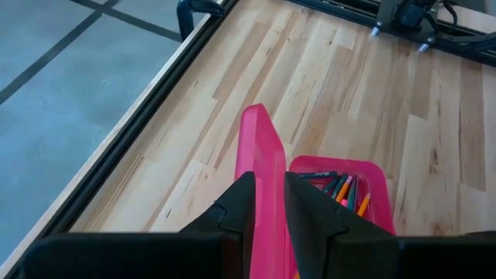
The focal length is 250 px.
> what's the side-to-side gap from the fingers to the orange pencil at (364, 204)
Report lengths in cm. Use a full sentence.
The sideways correction needed to align the end effector with the orange pencil at (364, 204) is 16 cm to the right.
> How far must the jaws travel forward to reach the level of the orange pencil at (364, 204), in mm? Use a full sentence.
Counting only the direction the gripper points, the orange pencil at (364, 204) is ahead of the jaw tips by 218 mm.
